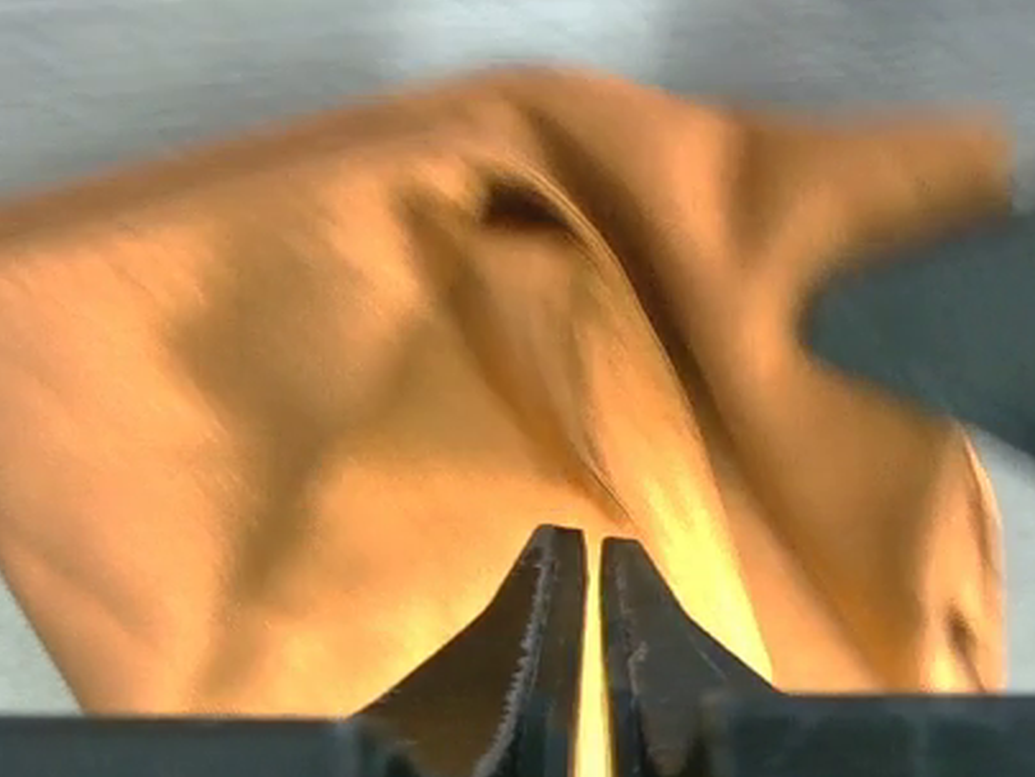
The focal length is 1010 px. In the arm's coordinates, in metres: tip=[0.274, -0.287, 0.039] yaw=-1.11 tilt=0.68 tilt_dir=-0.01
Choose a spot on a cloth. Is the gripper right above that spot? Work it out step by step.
Cloth: pixel (259, 400)
Where the gripper would land: (555, 518)
Error right in the image ≈ -0.044 m
Error up in the image ≈ 0.024 m
Image right, in the arm's axes = (cos(yaw), sin(yaw)) = (cos(-1.11), sin(-1.11)) = (0.445, -0.896)
Image up, in the arm's axes = (-sin(yaw), cos(yaw)) = (0.896, 0.445)
Move = error right · image right + error up · image up = -0.044 · (0.445, -0.896) + 0.024 · (0.896, 0.445) = (0.002, 0.050) m
Goal = tip + move = (0.274, -0.287) + (0.002, 0.050) = (0.276, -0.237) m
Distance to move = √(0.002² + 0.050²) = 0.050 m
Lined up (within 0.02 m)? 0.050 ≥ 0.02, so no
